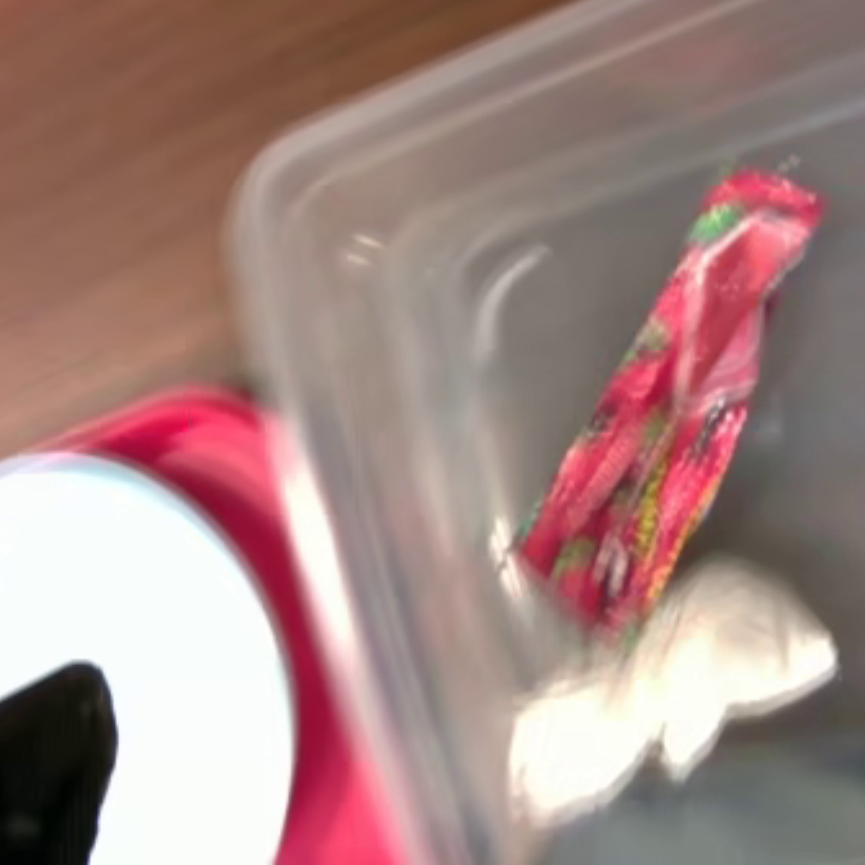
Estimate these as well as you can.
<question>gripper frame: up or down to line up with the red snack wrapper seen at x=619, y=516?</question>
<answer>You'd move down.</answer>
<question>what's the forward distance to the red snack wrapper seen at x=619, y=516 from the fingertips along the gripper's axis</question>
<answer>Estimated 5.1 in.</answer>
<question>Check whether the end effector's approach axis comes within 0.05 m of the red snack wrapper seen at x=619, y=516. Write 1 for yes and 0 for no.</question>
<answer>0</answer>
